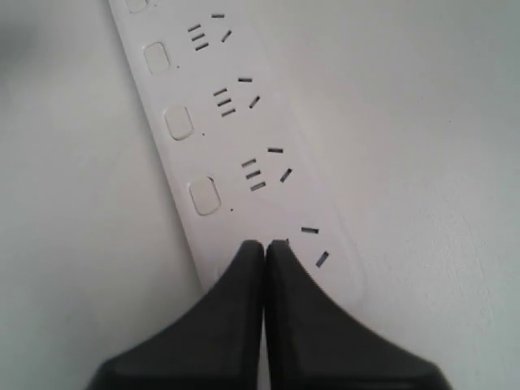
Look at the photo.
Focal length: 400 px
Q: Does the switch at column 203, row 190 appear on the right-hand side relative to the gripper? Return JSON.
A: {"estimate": false}
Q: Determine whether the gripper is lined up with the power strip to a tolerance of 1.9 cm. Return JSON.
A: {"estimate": true}
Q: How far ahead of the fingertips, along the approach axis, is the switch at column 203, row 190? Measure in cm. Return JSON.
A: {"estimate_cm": 8.0}
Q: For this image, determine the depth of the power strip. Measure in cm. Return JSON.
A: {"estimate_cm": 19.3}
